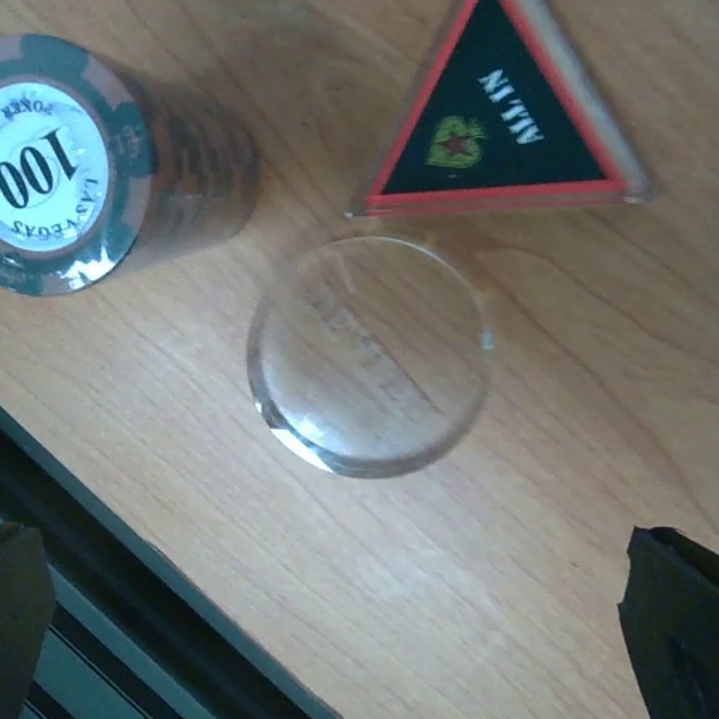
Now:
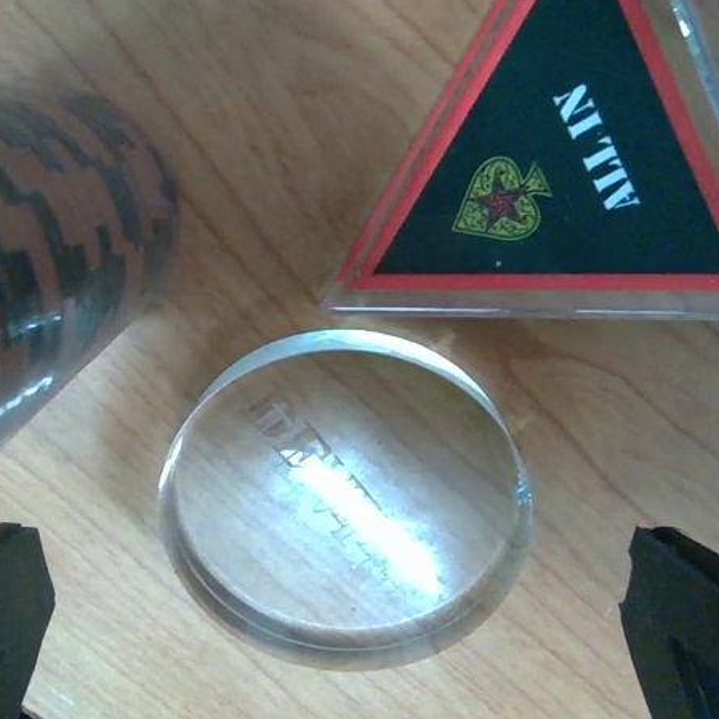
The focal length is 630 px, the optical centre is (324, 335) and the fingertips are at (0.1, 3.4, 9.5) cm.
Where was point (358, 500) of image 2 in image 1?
[379, 354]
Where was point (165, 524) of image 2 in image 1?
[251, 374]
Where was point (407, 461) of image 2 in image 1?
[410, 324]
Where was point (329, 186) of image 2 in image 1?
[350, 144]
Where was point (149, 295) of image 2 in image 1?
[241, 219]
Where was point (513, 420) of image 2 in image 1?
[480, 294]
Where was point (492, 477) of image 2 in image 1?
[467, 331]
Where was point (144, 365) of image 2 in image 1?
[236, 269]
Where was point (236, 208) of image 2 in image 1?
[294, 162]
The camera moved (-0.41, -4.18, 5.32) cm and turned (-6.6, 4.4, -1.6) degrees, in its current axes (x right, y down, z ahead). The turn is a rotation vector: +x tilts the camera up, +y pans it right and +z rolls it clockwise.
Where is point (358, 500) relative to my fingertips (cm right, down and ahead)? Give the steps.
Match in image 1: (379, 354)
Lens distortion: small
With the camera's turn undone = (379, 354) rotated by (6.6, -4.4, 1.6) degrees = (331, 282)
Shift in y = 282 - 500 = -218 px
Pixels from centre = 282 - 335 = -53 px
Depth = (focal length * move down - pixels from centre * move ahead) / shift = (630 * (-4.18) - (-53) * 5.32) / (-218) = (-2633.4 - (-281.96)) / (-218) = -2351.44 / (-218) = 10.8 cm
Right of the camera = (x - centre x) * depth / focal length = (358 - 324) * 10.8 / 630 = 0.6 cm
Down from the camera = (y - centre y) * depth / focal length = (500 - 335) * 10.8 / 630 = 2.8 cm
From the fingertips = (right, down, depth) - fingertips = (0.6, 2.8, 10.8) - (0.1, 3.4, 9.5) = (0.5, -0.6, 1.3) cm
If I closed now, would that point be between the fingertips? maybe
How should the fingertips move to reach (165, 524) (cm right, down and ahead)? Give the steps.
Match in image 1: (251, 374)
Lens distortion: small
With the camera's turn undone = (251, 374) rotated by (6.6, -4.4, 1.6) degrees = (201, 299)
Shift in y = 299 - 524 = -225 px
Pixels from centre = 299 - 335 = -36 px
Depth = (focal length * move down - pixels from centre * move ahead) / shift = (630 * (-4.18) - (-36) * 5.32) / (-225) = (-2633.4 - (-191.52)) / (-225) = -2441.88 / (-225) = 10.9 cm
Right of the camera = (x - centre x) * depth / focal length = (165 - 324) * 10.9 / 630 = -2.8 cm
Down from the camera = (y - centre y) * depth / focal length = (524 - 335) * 10.9 / 630 = 3.3 cm
From the fingertips = (right, down, depth) - fingertips = (-2.8, 3.3, 10.9) - (0.1, 3.4, 9.5) = (-2.9, -0.1, 1.4) cm
If I closed now, would that point be between the fingertips? maybe
